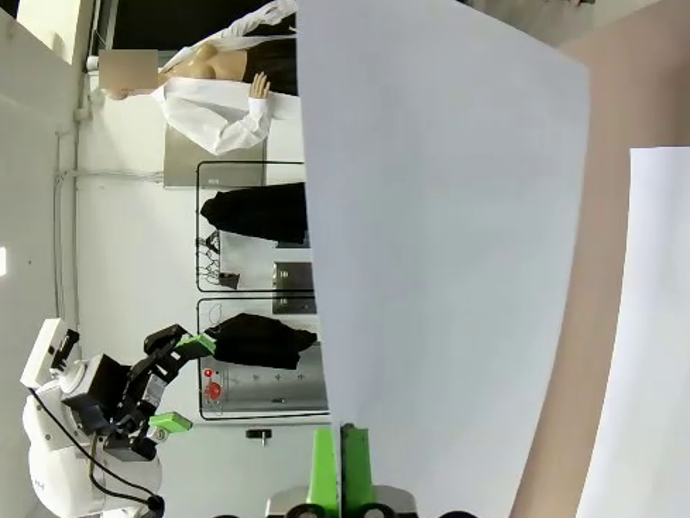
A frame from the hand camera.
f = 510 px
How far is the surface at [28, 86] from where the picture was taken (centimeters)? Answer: 250.9 cm
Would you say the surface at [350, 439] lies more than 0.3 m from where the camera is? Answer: nope
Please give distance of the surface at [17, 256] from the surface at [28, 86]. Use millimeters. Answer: 1008 mm
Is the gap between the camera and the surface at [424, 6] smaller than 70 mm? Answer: nope
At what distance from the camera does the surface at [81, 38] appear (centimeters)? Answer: 309.2 cm
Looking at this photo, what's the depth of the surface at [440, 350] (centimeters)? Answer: 15.8 cm
